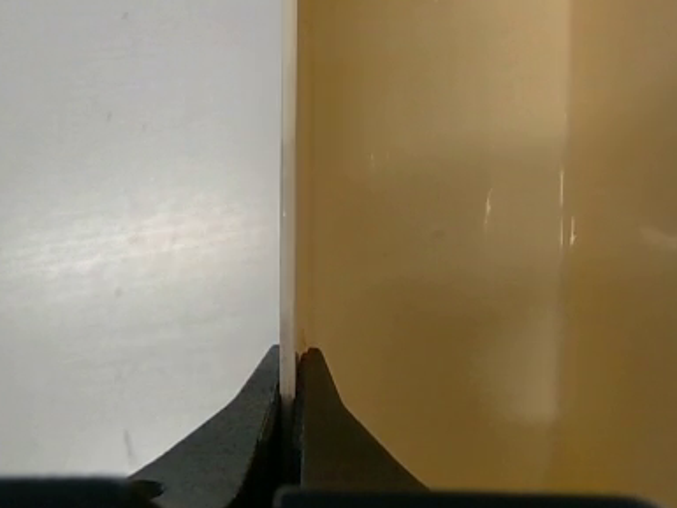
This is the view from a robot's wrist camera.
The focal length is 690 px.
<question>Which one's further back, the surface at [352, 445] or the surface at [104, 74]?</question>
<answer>the surface at [104, 74]</answer>
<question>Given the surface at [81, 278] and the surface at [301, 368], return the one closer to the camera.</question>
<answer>the surface at [301, 368]</answer>
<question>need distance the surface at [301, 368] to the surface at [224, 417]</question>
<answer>~0.030 metres</answer>
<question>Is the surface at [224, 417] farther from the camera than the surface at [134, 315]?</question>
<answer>no</answer>
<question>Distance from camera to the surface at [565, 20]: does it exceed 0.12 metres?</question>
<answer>yes</answer>
